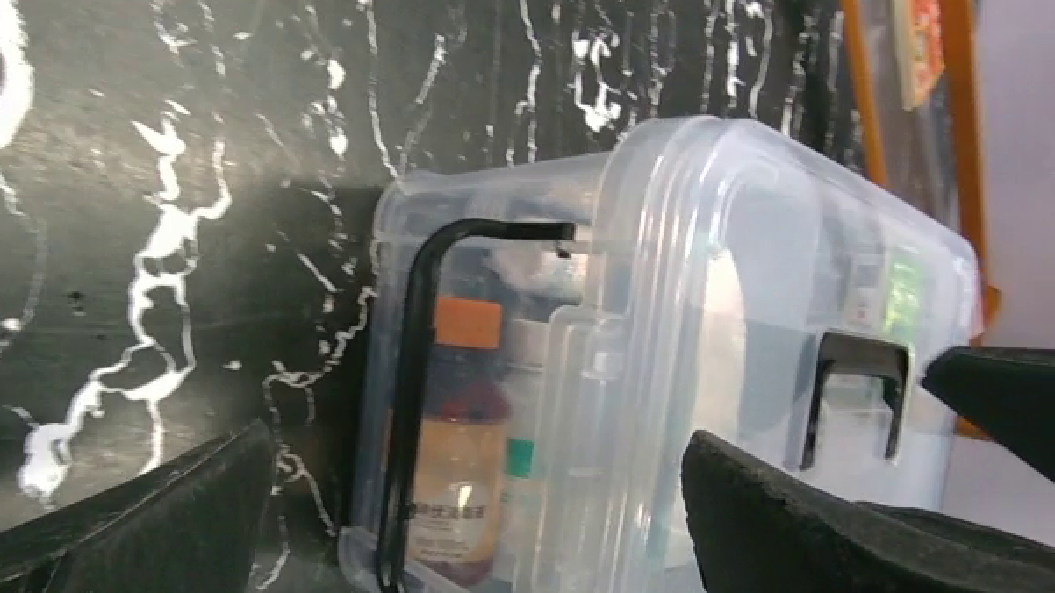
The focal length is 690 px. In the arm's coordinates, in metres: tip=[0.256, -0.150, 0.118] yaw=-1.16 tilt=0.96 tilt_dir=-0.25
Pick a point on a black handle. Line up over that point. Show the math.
Black handle: at (416, 335)
Going straight down, the gripper lands at: (270, 376)
Gap right in the picture ~ 0.011 m
Gap up in the picture ~ 0.019 m
Picture right, in the arm's axes = (cos(yaw), sin(yaw)) = (cos(-1.16), sin(-1.16)) = (0.399, -0.917)
Picture up, in the arm's axes = (-sin(yaw), cos(yaw)) = (0.917, 0.399)
Move = gap right * picture right + gap up * picture up = 0.011 * (0.399, -0.917) + 0.019 * (0.917, 0.399) = (0.022, -0.003) m
Target = tip + move = (0.256, -0.150) + (0.022, -0.003) = (0.278, -0.153) m
Distance to move = sqrt(0.022**2 + (-0.003)**2) = 0.022 m
Lined up to begin with (within 0.02 m)? 0.022 >= 0.02, so no
